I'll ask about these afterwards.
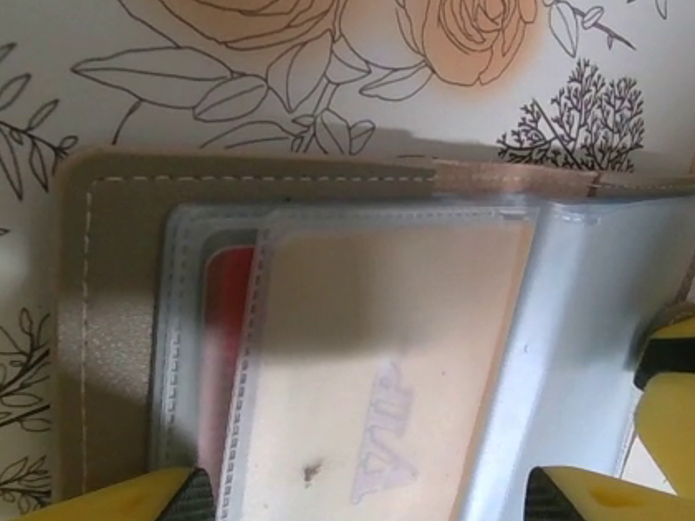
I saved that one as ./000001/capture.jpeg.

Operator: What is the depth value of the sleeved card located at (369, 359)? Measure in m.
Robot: Approx. 0.106 m.
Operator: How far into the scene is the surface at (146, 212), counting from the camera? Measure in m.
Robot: Approx. 0.084 m.
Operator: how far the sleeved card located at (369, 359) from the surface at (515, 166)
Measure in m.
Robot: Approx. 0.045 m.
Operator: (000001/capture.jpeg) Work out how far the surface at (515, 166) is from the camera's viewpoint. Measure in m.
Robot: Approx. 0.119 m.
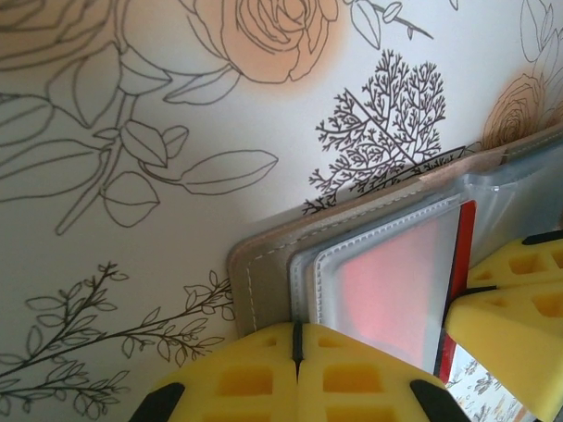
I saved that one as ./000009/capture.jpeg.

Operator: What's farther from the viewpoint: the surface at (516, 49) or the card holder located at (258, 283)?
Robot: The surface at (516, 49).
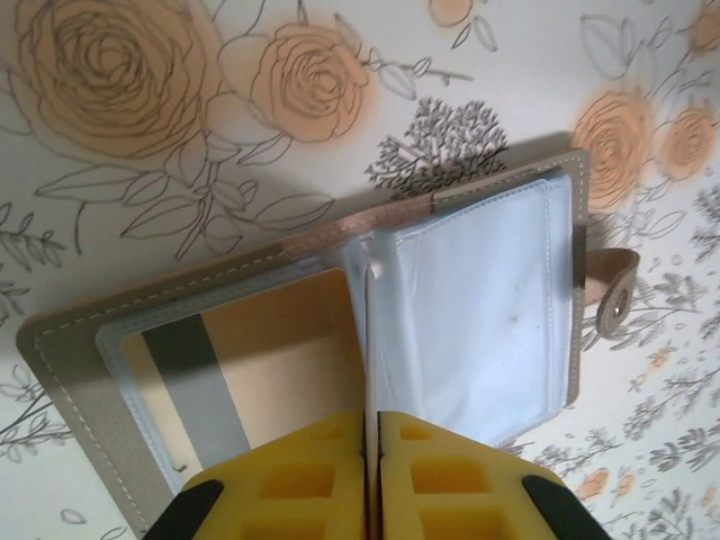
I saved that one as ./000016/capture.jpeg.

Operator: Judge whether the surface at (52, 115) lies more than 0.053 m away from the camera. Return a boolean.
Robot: True
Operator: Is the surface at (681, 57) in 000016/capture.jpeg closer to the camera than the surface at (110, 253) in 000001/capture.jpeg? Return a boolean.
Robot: False
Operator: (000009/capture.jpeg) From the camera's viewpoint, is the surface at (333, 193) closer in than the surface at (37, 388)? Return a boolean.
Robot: False
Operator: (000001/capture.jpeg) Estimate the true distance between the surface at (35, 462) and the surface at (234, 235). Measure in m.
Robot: Approx. 0.044 m.
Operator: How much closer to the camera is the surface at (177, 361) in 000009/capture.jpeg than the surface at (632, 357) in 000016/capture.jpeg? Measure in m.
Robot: 0.112 m.
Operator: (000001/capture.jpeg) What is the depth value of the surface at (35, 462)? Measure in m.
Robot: Approx. 0.092 m.
